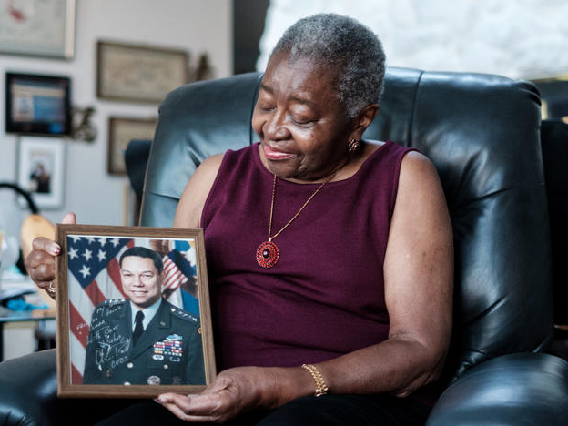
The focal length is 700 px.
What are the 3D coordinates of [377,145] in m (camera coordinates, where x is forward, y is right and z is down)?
(1.52, 0.20, -0.15)

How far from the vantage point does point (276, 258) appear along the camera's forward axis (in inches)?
54.6

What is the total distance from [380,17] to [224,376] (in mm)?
3183

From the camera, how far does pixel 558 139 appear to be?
184 centimetres

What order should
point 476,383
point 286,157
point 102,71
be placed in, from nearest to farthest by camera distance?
point 476,383 < point 286,157 < point 102,71

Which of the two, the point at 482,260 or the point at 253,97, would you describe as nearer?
the point at 482,260

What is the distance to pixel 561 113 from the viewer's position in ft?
11.6

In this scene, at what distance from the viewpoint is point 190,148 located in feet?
5.97

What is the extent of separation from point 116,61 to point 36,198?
38.6 inches

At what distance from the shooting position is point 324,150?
1.37m

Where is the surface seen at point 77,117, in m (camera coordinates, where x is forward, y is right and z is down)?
(4.29, -1.25, -0.58)

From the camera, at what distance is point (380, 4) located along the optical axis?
3931 mm

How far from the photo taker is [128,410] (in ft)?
3.90

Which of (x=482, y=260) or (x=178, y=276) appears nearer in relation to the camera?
(x=178, y=276)

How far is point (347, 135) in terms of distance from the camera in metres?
1.41

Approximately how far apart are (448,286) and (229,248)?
0.44m

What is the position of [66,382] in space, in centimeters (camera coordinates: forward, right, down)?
(112, -34, 27)

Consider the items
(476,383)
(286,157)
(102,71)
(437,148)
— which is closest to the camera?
(476,383)

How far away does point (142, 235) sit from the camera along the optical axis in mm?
1264

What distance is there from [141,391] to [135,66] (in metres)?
3.58

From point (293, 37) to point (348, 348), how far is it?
23.8 inches

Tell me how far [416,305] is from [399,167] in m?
0.29

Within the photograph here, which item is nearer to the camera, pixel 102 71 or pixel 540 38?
pixel 540 38
